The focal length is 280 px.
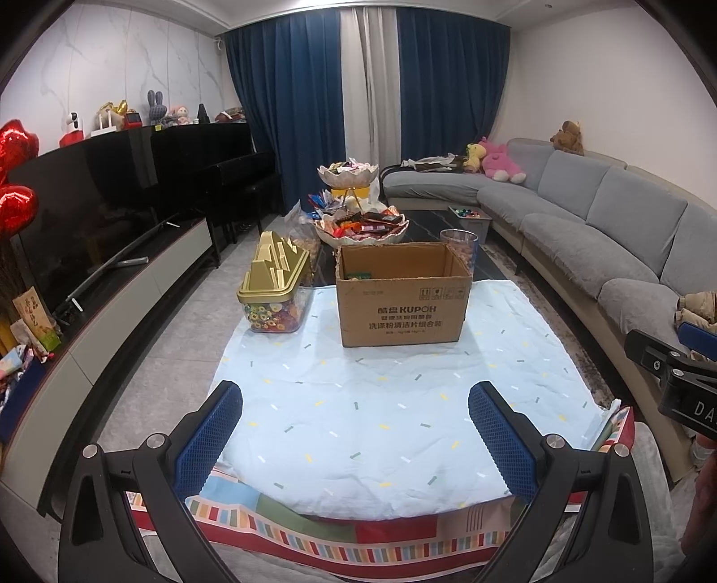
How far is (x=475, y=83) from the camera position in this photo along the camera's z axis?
1.968 metres

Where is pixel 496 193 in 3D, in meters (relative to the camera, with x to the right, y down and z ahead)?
(1.009, -0.798, 1.671)

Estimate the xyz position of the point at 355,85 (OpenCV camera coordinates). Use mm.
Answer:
(-4, -2129, 2064)

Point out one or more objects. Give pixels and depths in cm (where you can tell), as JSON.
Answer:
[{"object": "cardboard box", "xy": [400, 309], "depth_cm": 47.5}, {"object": "pale blue cloth", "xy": [358, 403], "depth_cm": 42.5}, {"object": "clear candy jar", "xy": [273, 309]}]

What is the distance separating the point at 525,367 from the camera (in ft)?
1.454

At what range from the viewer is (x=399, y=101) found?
2215 millimetres

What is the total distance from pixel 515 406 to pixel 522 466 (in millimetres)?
406

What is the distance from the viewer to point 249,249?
2.074 metres

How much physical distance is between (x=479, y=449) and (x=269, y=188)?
8.253 ft

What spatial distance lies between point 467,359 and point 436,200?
183.3 centimetres

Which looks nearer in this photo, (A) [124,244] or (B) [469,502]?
(B) [469,502]

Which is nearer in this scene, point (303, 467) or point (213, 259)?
point (303, 467)

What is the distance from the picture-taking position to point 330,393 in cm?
44.4

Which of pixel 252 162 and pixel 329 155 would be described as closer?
pixel 252 162

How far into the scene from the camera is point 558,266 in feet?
3.325

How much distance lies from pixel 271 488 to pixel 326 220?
2.302 ft

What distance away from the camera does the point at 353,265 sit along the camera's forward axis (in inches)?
23.06

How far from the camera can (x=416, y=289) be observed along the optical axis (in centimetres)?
45.1
